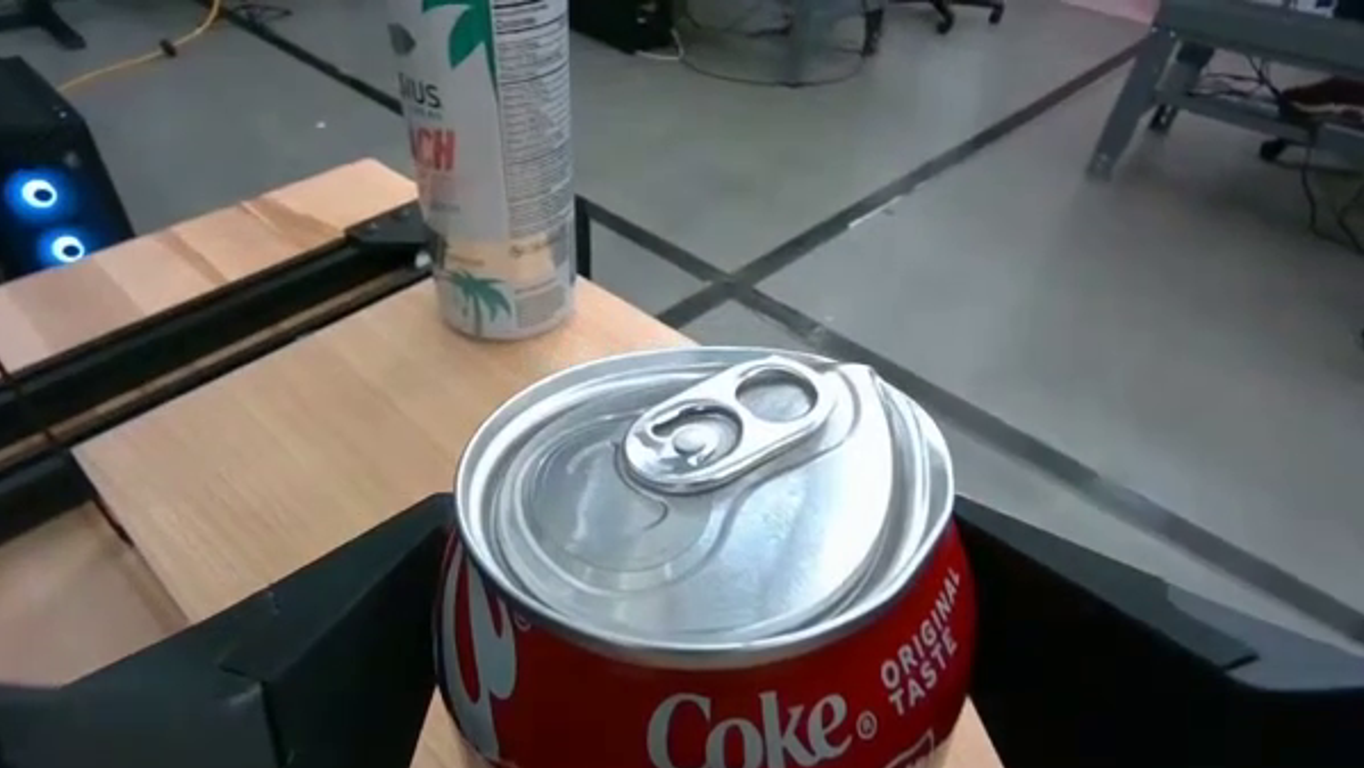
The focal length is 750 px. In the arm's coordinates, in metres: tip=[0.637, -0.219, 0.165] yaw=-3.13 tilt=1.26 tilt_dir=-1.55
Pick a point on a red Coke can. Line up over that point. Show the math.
Red Coke can: pixel (700, 488)
Where the gripper would land: (710, 531)
Error right in the picture ≈ -0.003 m
Error up in the picture ≈ -0.016 m, after correcting for the viewing angle (in raw pixels, the point is above the landing spot)
Picture right, in the arm's axes = (cos(yaw), sin(yaw)) = (cos(-3.13), sin(-3.13)) = (-1.000, -0.012)
Picture up, in the arm's axes = (-sin(yaw), cos(yaw)) = (0.012, -1.000)
Move = error right × picture right + error up × picture up = -0.003 × (-1.000, -0.012) + (-0.016) × (0.012, -1.000) = (0.003, 0.016) m
Goal = tip + move = (0.637, -0.219) + (0.003, 0.016) = (0.640, -0.203) m
Distance to move = √(0.003² + 0.016²) = 0.016 m
Lined up before the move (within 0.02 m)? 0.016 < 0.02, so yes
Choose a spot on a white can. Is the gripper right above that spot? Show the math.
White can: pixel (495, 160)
Where the gripper would land: (710, 531)
Error right in the picture ≈ -0.058 m
Error up in the picture ≈ 0.164 m
Picture right, in the arm's axes = (cos(yaw), sin(yaw)) = (cos(-3.13), sin(-3.13)) = (-1.000, -0.012)
Picture up, in the arm's axes = (-sin(yaw), cos(yaw)) = (0.012, -1.000)
Move = error right × picture right + error up × picture up = -0.058 × (-1.000, -0.012) + 0.164 × (0.012, -1.000) = (0.060, -0.163) m
Goal = tip + move = (0.637, -0.219) + (0.060, -0.163) = (0.697, -0.382) m
Distance to move = √(0.060² + (-0.163)²) = 0.174 m
Lined up (within 0.02 m)? 0.174 ≥ 0.02, so no
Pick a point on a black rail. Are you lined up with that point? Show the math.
Black rail: pixel (167, 342)
Where the gripper would land: (710, 531)
Error right in the picture ≈ -0.228 m
Error up in the picture ≈ 0.205 m
Picture right, in the arm's axes = (cos(yaw), sin(yaw)) = (cos(-3.13), sin(-3.13)) = (-1.000, -0.012)
Picture up, in the arm's axes = (-sin(yaw), cos(yaw)) = (0.012, -1.000)
Move = error right × picture right + error up × picture up = -0.228 × (-1.000, -0.012) + 0.205 × (0.012, -1.000) = (0.230, -0.202) m
Goal = tip + move = (0.637, -0.219) + (0.230, -0.202) = (0.867, -0.421) m
Distance to move = √(0.230² + (-0.202)²) = 0.306 m
Lined up (within 0.02 m)? 0.306 ≥ 0.02, so no
